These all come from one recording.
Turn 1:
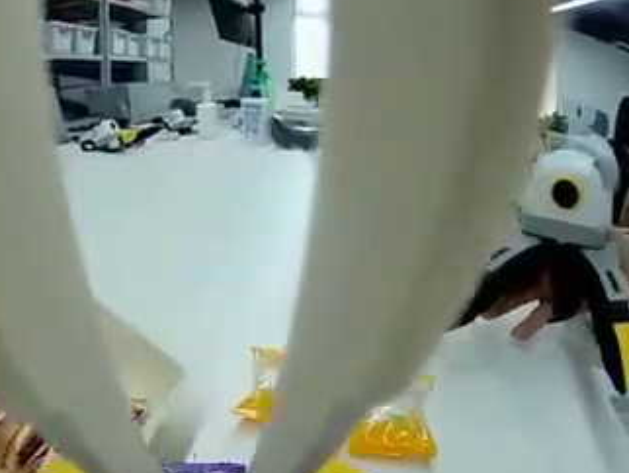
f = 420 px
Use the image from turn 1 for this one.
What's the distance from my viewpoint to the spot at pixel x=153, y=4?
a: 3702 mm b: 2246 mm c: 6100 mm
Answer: a
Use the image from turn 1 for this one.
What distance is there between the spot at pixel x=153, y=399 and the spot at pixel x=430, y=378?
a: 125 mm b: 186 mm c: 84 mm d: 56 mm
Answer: b
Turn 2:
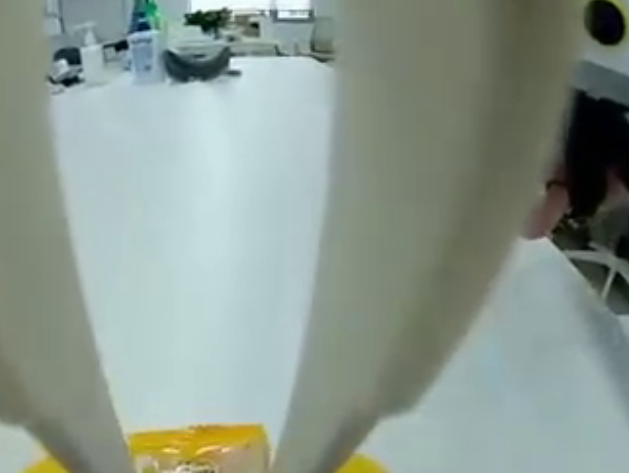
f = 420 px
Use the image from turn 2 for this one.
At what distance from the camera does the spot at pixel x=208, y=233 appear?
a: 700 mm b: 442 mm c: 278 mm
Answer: c
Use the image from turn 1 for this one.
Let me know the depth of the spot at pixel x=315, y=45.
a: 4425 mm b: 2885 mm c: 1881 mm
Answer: a
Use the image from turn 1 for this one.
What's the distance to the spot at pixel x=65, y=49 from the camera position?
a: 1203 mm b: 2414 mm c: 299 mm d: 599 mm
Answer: b
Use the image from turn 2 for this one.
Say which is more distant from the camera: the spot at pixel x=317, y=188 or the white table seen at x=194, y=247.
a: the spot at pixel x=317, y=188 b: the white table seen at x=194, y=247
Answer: a
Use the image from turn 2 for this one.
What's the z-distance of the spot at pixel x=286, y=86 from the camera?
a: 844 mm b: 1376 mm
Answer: a
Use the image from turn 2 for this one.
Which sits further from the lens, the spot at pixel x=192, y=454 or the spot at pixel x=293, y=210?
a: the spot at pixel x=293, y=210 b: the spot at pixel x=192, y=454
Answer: a
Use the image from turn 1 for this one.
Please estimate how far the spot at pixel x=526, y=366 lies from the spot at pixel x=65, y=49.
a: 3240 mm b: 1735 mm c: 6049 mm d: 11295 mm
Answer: a
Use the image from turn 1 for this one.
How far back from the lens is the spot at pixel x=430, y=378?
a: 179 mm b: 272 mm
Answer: b
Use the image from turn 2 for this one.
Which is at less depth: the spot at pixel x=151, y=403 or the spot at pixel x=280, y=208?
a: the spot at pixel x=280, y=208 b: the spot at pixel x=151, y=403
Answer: b
